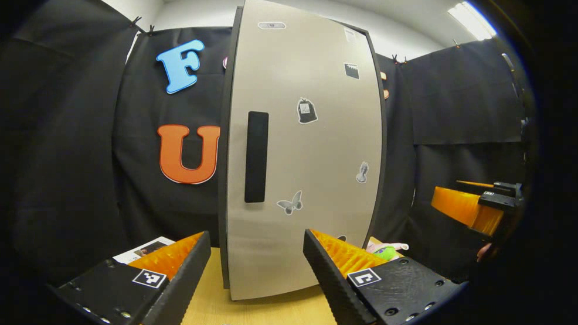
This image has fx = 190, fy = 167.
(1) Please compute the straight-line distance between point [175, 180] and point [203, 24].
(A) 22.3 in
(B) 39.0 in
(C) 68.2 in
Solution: (B)
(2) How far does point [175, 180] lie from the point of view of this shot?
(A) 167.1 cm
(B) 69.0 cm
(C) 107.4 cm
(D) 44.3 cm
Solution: (B)
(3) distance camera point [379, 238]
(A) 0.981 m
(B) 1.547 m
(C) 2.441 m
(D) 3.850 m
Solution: (A)
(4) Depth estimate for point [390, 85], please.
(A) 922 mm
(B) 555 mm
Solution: (A)
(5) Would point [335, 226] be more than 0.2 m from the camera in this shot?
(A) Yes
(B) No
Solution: (A)
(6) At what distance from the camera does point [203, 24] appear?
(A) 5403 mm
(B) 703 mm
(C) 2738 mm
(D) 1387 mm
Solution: (B)
